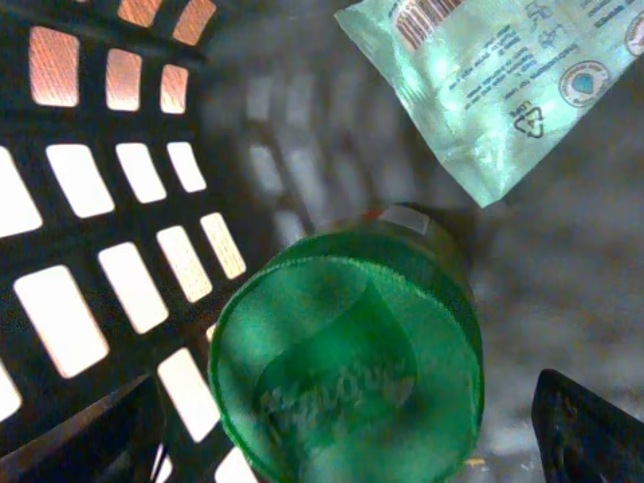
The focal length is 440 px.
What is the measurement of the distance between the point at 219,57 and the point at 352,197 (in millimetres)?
75

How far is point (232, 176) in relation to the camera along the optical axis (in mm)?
183

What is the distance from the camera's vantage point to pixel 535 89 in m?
0.122

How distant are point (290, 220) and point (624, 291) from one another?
0.131m

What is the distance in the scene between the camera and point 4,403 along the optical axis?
92 mm

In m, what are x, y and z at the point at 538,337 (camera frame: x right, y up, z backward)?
(0.085, -0.038, -0.164)

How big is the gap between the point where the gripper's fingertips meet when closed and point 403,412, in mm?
16

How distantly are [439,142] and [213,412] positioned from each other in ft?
0.382

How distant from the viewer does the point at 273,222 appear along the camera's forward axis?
0.185 metres

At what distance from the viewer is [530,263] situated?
6.29 inches

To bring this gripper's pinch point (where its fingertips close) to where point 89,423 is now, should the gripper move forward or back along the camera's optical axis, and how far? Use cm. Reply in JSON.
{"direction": "back", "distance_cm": 2.2}

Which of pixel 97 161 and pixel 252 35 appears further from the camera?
pixel 252 35

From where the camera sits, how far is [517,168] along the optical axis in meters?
0.137

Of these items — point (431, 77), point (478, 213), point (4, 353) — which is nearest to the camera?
point (4, 353)

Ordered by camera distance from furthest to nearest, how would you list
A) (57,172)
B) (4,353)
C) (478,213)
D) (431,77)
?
(478,213), (431,77), (57,172), (4,353)

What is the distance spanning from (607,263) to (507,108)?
7.2cm

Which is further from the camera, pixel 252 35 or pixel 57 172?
pixel 252 35

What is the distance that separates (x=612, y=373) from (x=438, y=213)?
0.091 meters

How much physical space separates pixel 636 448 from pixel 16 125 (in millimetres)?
142

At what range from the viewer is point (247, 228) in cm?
18.3

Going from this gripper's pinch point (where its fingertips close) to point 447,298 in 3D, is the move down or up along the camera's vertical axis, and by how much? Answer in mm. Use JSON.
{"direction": "up", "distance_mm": 22}

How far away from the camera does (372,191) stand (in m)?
0.172

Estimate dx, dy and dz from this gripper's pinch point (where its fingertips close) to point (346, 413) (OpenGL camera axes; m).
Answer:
(0.001, -0.008, -0.009)

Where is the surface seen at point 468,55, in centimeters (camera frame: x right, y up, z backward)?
(4.4, 5.6, -12.7)

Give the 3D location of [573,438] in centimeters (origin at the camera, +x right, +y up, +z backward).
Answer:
(4.6, -3.6, -7.5)

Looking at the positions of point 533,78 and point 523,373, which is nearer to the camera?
point 533,78

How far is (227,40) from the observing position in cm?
16.7
